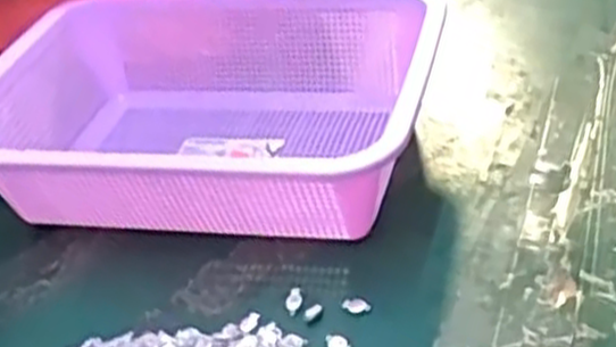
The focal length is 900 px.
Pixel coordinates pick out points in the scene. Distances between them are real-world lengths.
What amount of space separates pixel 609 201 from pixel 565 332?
9.9 centimetres

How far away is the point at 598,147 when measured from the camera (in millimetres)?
511

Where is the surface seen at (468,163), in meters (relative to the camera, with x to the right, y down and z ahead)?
(0.093, -0.006, 0.521)

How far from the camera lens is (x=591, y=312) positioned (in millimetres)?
418

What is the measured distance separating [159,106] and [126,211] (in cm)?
13.7

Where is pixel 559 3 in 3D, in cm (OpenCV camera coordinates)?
(18.6, -12.5, 65.9)

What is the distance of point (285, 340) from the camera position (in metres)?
0.429

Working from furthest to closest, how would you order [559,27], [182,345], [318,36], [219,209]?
[559,27] → [318,36] → [219,209] → [182,345]

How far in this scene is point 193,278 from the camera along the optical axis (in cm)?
48.2

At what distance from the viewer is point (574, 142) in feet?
1.704

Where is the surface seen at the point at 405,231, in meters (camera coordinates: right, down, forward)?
(0.053, 0.031, 0.486)

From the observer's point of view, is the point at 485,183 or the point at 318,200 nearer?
the point at 318,200

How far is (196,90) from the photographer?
0.609 m

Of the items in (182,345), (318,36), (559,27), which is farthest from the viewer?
(559,27)

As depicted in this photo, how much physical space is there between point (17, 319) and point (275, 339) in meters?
0.140

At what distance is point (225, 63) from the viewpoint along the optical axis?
1.968 feet

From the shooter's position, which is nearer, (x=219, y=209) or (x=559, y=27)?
(x=219, y=209)

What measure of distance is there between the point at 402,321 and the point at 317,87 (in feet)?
0.649

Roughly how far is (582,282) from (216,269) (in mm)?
190

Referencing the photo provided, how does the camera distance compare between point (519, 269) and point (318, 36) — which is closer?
point (519, 269)

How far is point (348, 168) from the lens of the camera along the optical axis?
429 mm

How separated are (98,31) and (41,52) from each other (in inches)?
1.65

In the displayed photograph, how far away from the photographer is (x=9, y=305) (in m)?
0.486
